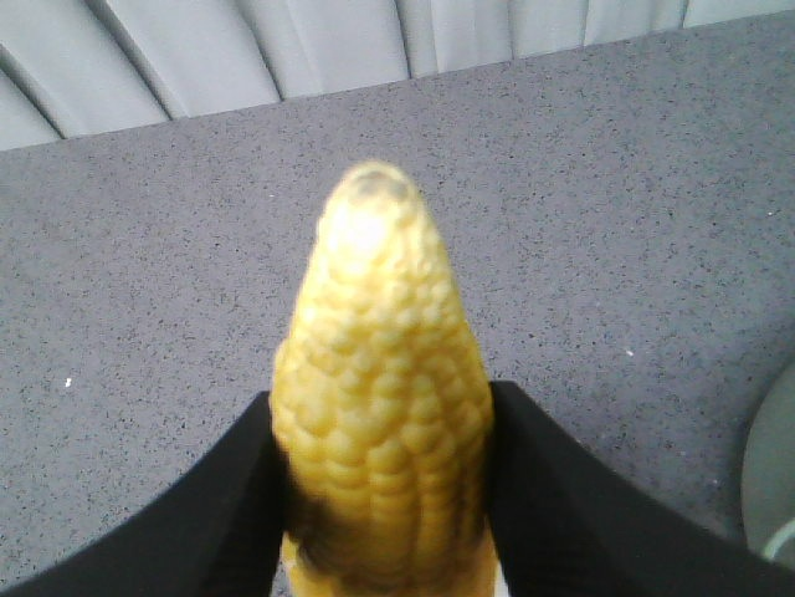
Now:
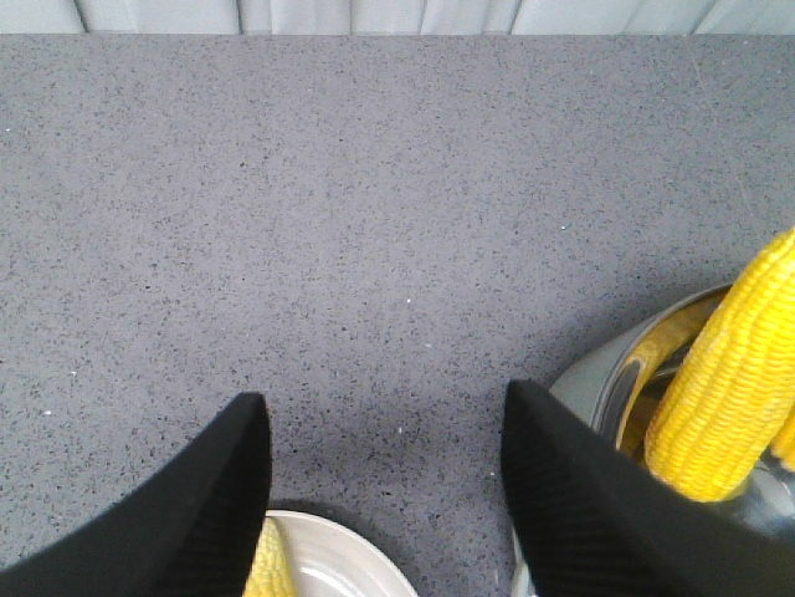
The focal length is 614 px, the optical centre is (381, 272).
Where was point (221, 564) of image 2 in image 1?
on the gripper
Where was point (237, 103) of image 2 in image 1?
[412, 139]
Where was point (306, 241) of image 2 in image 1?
[485, 255]
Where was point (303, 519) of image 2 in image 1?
hidden
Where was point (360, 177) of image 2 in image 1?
[534, 188]
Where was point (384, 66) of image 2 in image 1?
[549, 82]
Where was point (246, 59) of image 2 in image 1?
[416, 99]
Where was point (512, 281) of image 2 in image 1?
[715, 275]
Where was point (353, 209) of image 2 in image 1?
[530, 220]
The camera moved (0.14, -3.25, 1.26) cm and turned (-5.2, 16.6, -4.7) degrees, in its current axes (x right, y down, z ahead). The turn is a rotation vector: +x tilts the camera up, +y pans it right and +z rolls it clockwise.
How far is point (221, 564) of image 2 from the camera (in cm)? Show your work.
Match in image 1: it moves with the camera, so can't triangulate
Depth ≈ 8.7 cm
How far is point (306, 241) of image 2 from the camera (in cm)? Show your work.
Match in image 1: (485, 255)
Lens distortion: small
Without the rotation = (485, 255) rotated by (5.2, -16.6, 4.7) degrees = (309, 200)
Parallax in y = 200 - 241 = -41 px
Pixels from centre = 200 - 272 = -72 px
Depth = (focal length * move down - pixels from centre * move ahead) / parallax = (614 * (-3.25) - (-72) * 1.26) / (-41) = (-1995.5 - (-90.72)) / (-41) = -1904.78 / (-41) = 46.5 cm
